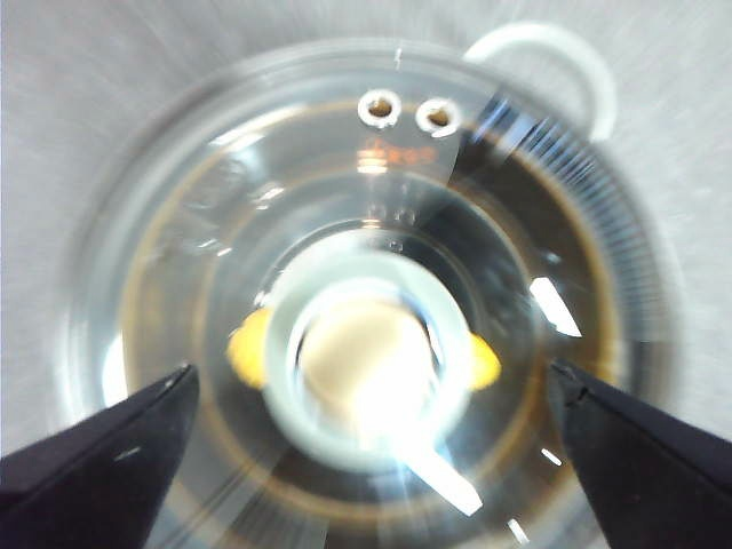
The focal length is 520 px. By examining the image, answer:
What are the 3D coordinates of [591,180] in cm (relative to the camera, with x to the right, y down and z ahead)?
(8.9, -3.9, 21.4)

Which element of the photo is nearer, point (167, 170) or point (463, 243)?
point (167, 170)

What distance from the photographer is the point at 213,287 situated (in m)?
0.27

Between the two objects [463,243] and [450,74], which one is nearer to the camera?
[450,74]

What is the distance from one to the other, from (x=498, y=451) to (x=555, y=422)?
0.15 m

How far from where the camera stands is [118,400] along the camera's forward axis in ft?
0.71

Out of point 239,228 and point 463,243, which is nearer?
point 239,228

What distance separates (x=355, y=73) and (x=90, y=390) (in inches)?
6.66

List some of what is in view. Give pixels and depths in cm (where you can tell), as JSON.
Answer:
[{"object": "corn", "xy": [246, 348], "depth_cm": 26.1}, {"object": "knob", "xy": [367, 367], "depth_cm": 15.3}, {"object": "lid", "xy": [228, 207]}]

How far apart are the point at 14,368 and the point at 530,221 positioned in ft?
1.13

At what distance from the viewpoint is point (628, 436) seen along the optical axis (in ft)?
0.33

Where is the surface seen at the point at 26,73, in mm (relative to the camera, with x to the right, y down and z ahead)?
(-243, -141, 363)

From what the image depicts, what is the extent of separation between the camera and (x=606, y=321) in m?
0.23

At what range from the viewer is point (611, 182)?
212 mm

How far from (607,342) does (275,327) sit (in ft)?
0.47

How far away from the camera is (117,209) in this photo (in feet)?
0.69

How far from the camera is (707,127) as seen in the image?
36.0cm

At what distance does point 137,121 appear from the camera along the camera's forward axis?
0.36 metres
